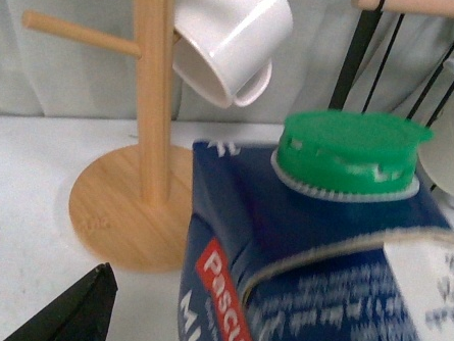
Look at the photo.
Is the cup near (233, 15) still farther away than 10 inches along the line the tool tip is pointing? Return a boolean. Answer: false
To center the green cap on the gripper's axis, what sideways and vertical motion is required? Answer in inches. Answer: 0.4 inches to the right and 1.4 inches up
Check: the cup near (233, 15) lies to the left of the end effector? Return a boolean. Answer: true
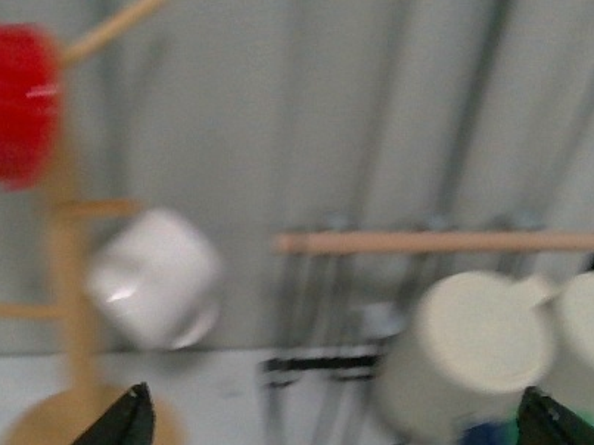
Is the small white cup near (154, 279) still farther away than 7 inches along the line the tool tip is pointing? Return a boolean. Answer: true
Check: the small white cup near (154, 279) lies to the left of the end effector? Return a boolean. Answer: true
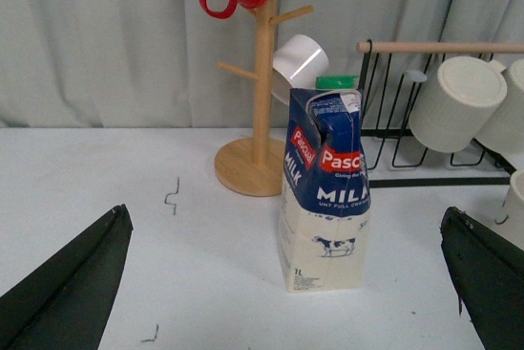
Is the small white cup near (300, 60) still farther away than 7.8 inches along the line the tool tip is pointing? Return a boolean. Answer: true
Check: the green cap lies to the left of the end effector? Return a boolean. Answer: false
